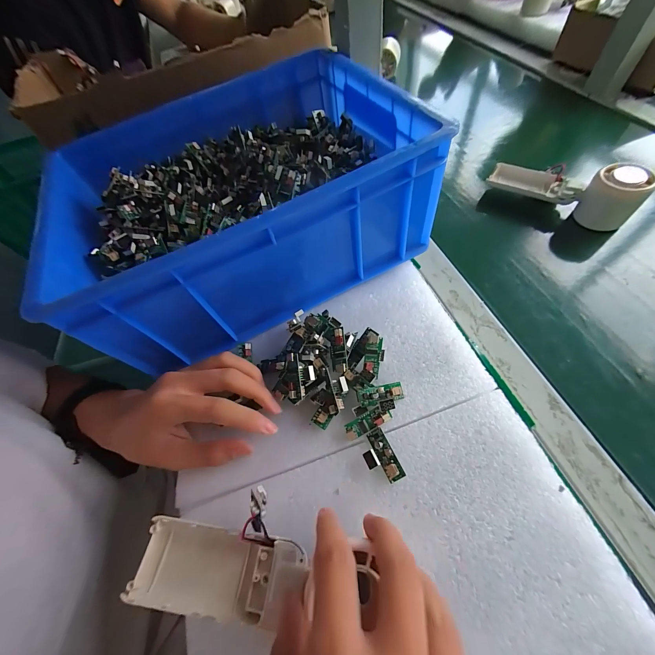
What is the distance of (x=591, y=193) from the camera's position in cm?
34.3

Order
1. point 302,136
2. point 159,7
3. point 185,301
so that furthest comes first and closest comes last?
point 159,7, point 302,136, point 185,301

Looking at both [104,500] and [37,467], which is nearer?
[37,467]

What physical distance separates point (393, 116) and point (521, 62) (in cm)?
60.5

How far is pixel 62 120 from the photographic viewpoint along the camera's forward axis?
1.194 ft

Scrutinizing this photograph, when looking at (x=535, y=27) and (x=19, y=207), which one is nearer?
(x=535, y=27)

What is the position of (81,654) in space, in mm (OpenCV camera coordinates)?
(-206, 274, 241)

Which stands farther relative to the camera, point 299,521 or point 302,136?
point 302,136

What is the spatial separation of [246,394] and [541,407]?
0.26m

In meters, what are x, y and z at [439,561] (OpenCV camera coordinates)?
(0.074, 0.154, 0.190)

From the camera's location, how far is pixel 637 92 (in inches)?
18.94

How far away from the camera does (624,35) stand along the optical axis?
1.439ft

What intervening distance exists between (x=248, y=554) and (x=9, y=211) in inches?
86.00

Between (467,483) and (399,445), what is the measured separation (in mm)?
52

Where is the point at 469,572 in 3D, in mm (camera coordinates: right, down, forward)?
(91, 157, 184)

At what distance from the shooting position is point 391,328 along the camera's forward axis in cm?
28.2

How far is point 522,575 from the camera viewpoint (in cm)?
18.1

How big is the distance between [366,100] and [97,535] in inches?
19.47

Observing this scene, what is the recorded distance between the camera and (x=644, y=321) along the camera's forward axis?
0.79 m

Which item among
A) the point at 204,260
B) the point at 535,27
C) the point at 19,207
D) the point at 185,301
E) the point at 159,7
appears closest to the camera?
the point at 204,260

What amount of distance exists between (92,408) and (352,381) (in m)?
0.24

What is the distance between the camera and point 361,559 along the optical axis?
0.507ft

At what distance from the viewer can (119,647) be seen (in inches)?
10.73
